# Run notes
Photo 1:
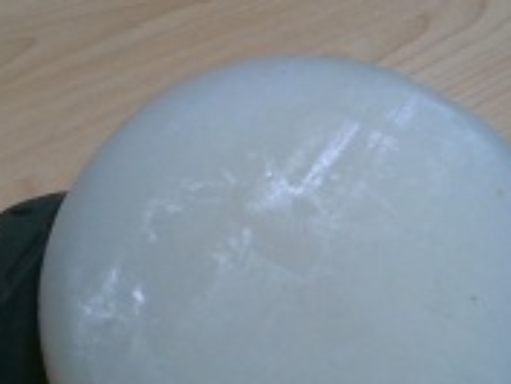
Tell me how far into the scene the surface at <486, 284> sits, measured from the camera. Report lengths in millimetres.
Around 63 mm.
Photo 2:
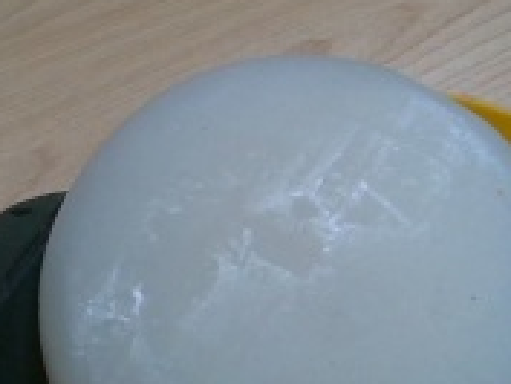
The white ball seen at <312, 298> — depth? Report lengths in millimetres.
The camera is 61 mm from the white ball seen at <312, 298>.
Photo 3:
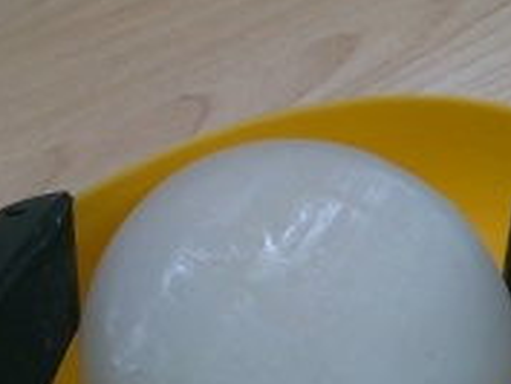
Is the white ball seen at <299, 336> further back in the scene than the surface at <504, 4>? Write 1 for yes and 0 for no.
0
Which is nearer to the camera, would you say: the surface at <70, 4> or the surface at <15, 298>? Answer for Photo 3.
The surface at <15, 298>.
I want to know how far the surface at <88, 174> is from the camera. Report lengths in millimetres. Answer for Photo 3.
About 168 mm from the camera.
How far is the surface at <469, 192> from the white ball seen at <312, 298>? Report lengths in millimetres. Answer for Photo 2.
Roughly 21 mm in a straight line.
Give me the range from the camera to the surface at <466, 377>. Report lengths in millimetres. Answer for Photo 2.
Roughly 61 mm.
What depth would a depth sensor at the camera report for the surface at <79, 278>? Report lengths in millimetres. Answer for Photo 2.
63 mm, roughly.
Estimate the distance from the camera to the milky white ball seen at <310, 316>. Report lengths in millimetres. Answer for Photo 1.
Roughly 60 mm.
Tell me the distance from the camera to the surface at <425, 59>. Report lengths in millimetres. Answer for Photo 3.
189 mm from the camera.
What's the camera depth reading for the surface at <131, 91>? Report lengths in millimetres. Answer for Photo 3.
That's 180 mm.
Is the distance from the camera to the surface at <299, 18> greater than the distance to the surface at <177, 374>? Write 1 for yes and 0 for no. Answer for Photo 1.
1
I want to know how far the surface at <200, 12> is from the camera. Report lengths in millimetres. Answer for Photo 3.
Estimated at 194 mm.
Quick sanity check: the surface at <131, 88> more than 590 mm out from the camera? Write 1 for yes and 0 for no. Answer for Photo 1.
0
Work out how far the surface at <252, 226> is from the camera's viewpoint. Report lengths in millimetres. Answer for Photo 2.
The depth is 62 mm.
